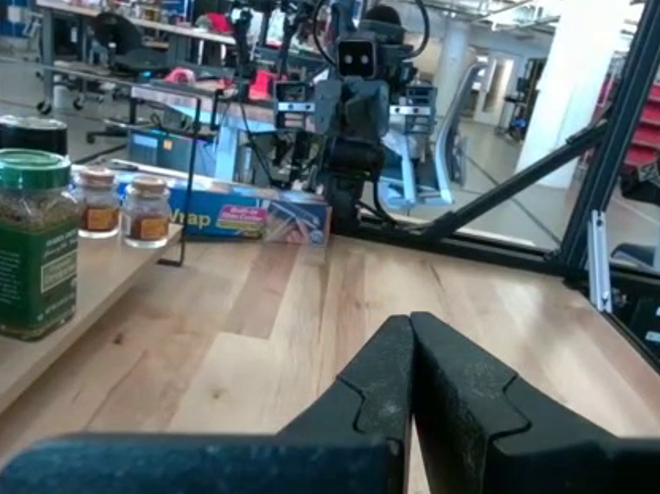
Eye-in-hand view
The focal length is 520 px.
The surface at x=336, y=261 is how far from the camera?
Roughly 616 mm from the viewpoint.
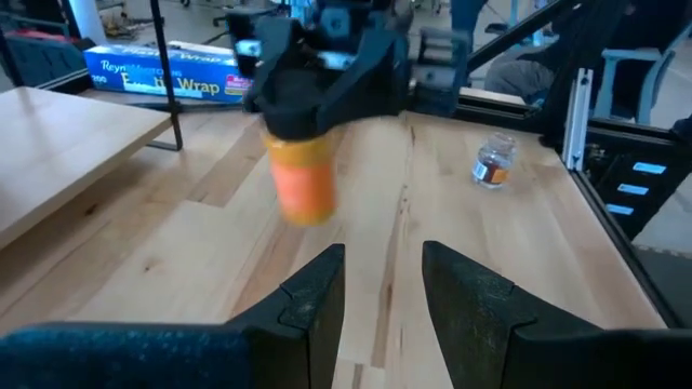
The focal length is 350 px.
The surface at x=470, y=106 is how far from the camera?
Roughly 597 mm from the viewpoint.
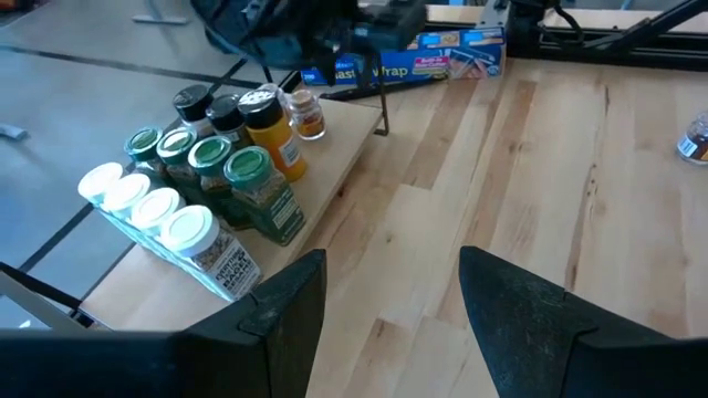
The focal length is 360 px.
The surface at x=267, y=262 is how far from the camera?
Roughly 385 mm from the viewpoint.
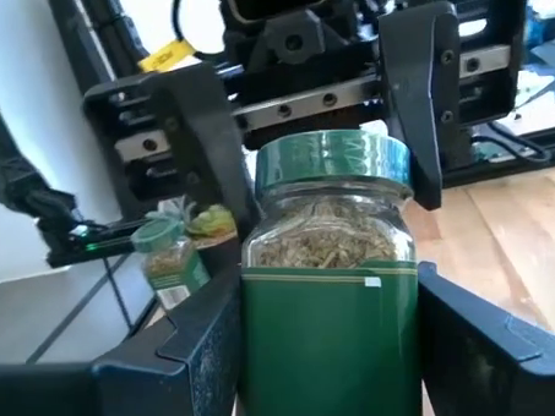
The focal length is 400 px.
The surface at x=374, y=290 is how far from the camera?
Roughly 84 mm from the viewpoint.
